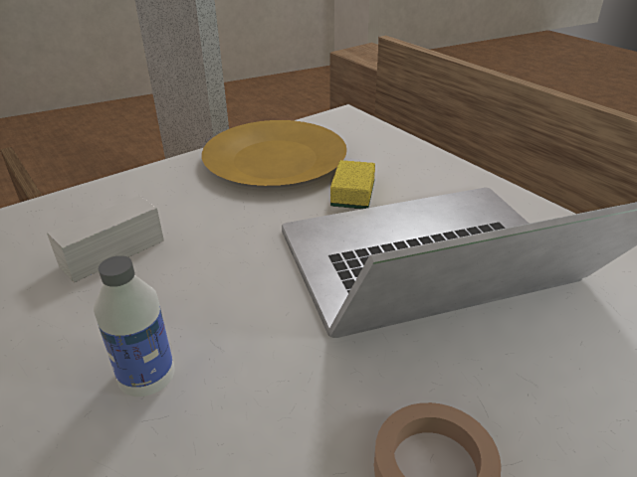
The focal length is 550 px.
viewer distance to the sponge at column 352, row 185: 84.9 cm
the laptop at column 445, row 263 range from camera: 48.6 cm
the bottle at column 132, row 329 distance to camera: 51.6 cm
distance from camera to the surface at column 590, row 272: 68.8 cm
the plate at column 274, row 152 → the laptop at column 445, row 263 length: 59.0 cm
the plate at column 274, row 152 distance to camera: 101.3 cm
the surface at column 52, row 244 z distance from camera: 71.9 cm
